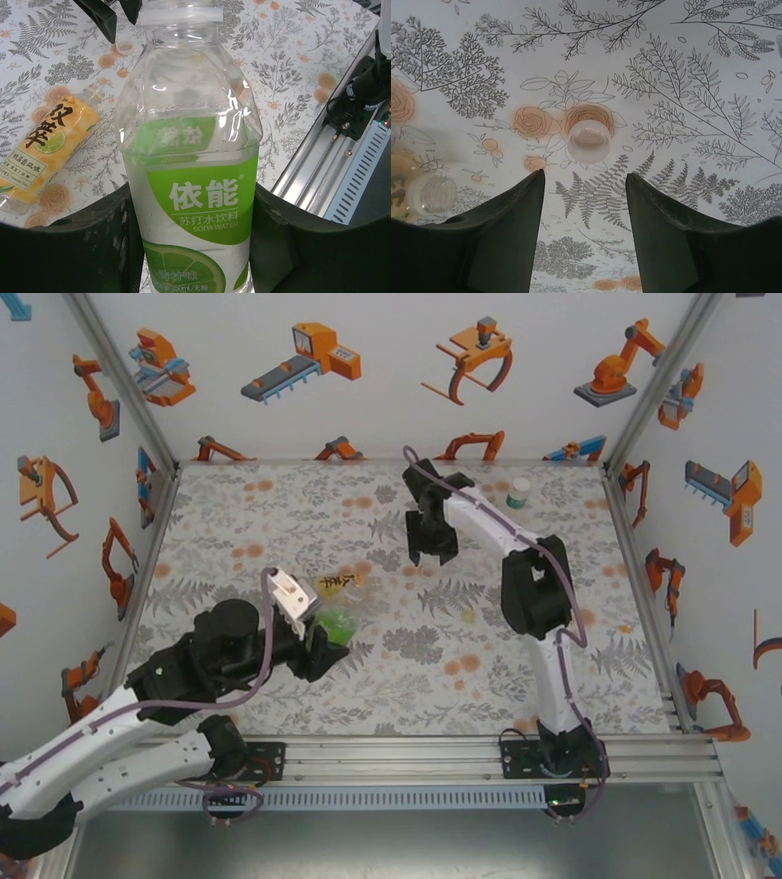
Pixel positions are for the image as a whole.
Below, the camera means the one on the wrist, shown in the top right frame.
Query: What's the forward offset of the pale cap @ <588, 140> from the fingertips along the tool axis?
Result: ~0.039 m
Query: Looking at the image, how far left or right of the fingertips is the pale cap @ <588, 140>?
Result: right: 0.002 m
